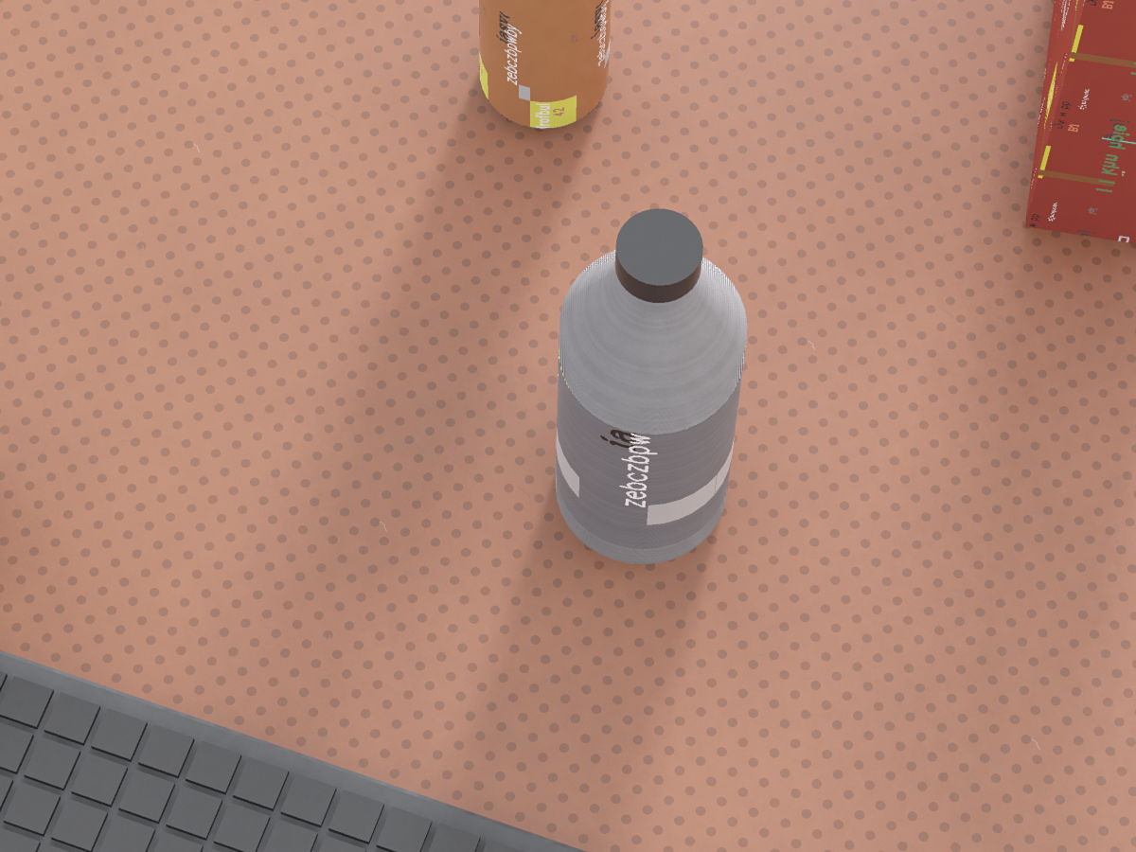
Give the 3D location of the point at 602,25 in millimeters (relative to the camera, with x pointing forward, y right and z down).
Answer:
(1418, 14, -159)

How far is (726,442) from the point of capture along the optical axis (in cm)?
132.6

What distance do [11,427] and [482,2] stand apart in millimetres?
250

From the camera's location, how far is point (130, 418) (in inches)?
55.54

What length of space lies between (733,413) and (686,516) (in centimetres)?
6.2

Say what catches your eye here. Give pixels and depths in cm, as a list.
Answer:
- bottle (647, 393): 125.9 cm

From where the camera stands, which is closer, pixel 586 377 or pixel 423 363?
pixel 586 377

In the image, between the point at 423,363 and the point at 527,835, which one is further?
the point at 423,363

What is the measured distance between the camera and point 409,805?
52.29 inches

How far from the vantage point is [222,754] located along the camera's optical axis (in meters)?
1.33

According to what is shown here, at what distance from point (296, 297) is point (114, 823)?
9.31 inches

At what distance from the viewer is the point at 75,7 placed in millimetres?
1493

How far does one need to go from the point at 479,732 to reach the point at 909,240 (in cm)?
27.4

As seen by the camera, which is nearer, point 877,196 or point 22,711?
point 22,711

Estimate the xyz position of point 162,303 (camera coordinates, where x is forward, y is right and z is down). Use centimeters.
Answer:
(143.3, -16.3, -4.9)

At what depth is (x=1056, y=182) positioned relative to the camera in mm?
1417

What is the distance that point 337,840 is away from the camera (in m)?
1.32

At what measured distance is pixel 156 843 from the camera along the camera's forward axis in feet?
4.33
